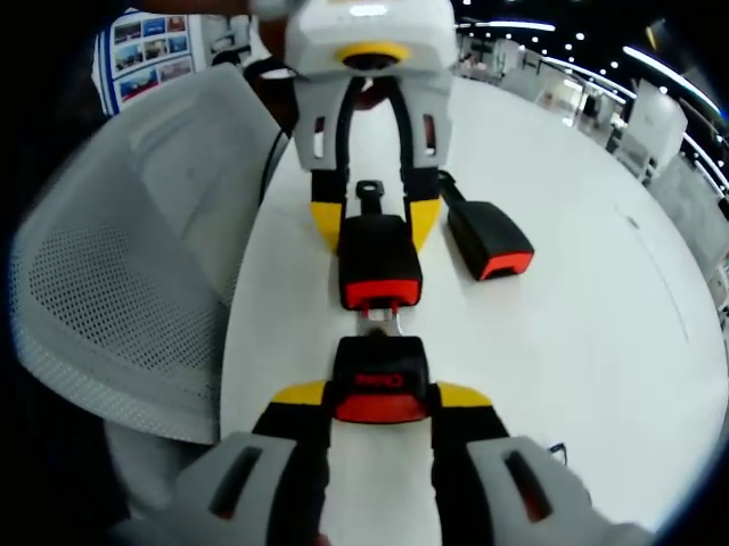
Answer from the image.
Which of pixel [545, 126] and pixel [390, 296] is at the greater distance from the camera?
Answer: pixel [545, 126]
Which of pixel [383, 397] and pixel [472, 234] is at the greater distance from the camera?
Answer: pixel [472, 234]
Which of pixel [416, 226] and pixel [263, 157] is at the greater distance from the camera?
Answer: pixel [263, 157]
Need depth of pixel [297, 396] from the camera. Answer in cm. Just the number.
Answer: 8.8
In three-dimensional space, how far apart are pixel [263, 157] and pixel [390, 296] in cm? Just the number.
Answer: 33.1
